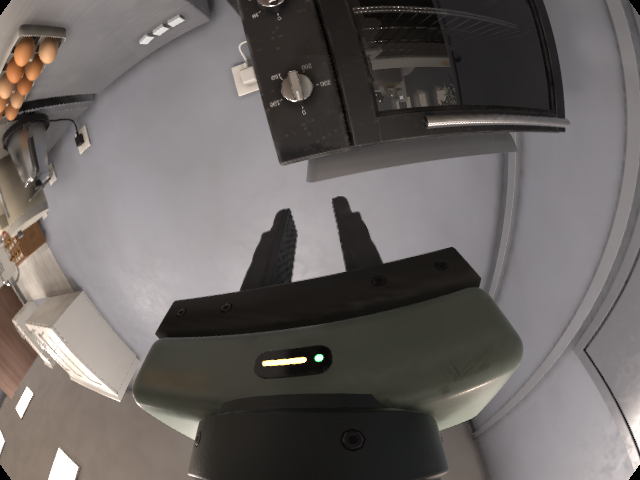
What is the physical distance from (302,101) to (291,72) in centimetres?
3.1

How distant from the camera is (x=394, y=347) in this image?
0.153 feet

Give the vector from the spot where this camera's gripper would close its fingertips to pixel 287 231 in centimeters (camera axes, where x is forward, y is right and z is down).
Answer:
(-3.1, -1.7, 1.3)

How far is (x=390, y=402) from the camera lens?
1.46 inches

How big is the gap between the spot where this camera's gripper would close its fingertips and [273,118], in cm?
11.5

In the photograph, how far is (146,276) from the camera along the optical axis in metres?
0.758

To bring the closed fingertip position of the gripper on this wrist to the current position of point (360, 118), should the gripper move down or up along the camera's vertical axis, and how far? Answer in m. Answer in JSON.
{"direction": "up", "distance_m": 0.103}

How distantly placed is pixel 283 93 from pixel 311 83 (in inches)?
1.09

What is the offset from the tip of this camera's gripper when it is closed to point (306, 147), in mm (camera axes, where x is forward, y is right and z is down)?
(43, -9, -76)

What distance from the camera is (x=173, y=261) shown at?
0.723m

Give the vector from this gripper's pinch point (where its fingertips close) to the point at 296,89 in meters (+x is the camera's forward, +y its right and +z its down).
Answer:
(-0.006, -0.016, -0.115)

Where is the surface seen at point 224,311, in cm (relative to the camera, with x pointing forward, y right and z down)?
(7.1, -3.1, 2.4)

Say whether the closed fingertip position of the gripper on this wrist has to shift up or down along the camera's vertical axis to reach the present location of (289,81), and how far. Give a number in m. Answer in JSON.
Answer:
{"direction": "up", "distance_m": 0.123}

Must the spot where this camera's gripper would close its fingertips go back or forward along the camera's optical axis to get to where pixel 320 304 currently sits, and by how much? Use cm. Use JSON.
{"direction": "back", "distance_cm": 11.9}

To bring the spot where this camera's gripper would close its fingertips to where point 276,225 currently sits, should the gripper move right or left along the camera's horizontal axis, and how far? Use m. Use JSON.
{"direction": "left", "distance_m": 0.024}

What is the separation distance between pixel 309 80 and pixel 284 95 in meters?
0.027

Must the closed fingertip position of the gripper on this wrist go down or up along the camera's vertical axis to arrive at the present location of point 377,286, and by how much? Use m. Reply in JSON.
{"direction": "down", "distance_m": 0.032}

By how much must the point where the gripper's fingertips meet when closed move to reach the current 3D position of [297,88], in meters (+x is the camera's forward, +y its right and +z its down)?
(-0.007, -0.015, -0.115)

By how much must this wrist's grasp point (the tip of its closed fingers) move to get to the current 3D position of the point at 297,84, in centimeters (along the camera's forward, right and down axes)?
(-0.9, -1.5, -11.9)

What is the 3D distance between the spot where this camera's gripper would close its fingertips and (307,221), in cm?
47.8
